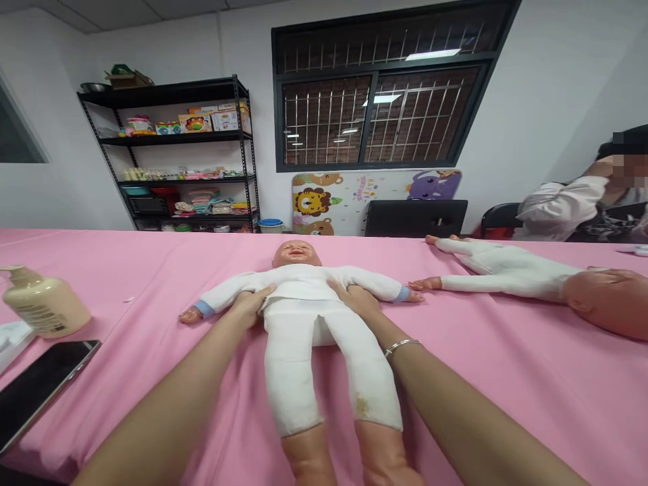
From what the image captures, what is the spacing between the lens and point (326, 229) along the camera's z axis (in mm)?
2491

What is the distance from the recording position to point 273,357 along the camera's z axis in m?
0.252

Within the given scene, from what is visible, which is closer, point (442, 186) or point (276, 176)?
point (276, 176)

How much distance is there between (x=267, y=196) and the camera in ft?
7.290

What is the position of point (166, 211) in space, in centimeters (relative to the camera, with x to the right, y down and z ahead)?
(-177.3, -47.2, 210.1)

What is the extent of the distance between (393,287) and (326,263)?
22.1 cm

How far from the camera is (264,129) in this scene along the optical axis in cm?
194.5

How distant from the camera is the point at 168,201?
6.822ft

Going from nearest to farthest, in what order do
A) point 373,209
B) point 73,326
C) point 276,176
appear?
point 73,326
point 276,176
point 373,209

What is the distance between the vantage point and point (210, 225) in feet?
7.195

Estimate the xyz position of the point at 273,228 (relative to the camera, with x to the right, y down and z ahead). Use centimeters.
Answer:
(-51.3, -19.9, 212.3)

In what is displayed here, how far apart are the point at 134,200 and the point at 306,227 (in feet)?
6.577

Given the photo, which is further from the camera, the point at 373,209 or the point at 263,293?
the point at 373,209

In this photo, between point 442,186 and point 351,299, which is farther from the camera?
point 442,186

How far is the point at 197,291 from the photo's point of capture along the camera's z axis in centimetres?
44.4

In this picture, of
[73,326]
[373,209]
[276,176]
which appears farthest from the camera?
[373,209]

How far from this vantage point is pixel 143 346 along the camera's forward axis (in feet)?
0.945

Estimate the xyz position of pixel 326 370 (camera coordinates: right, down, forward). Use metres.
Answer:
(0.001, 0.232, 0.304)

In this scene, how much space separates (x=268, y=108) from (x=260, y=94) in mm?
159

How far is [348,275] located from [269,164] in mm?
2072

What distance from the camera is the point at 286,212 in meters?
2.274

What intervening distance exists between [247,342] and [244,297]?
9.2cm

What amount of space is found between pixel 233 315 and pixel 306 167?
219.7cm
